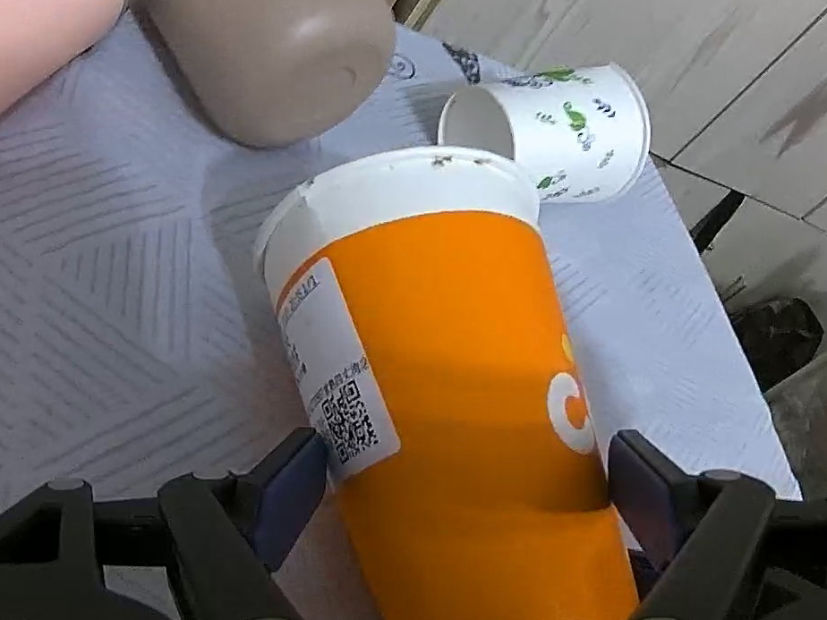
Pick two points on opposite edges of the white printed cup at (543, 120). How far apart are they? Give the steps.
True span ≈ 5.8 cm
Edge pixels: (540, 72), (549, 201)
Span in pixels = √((549 − 540)² + (201 − 72)²) = 129 px
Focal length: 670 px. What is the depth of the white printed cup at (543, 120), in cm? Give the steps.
Distance from the camera = focal length × true span ÷ span in pixels = 670 × 5.8 ÷ 129 = 30.1 cm
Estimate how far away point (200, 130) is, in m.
0.232
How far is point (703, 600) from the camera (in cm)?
6.5
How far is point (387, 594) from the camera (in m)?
0.136
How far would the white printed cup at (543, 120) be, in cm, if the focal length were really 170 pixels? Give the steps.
Distance from the camera = focal length × true span ÷ span in pixels = 170 × 5.8 ÷ 129 = 7.6 cm
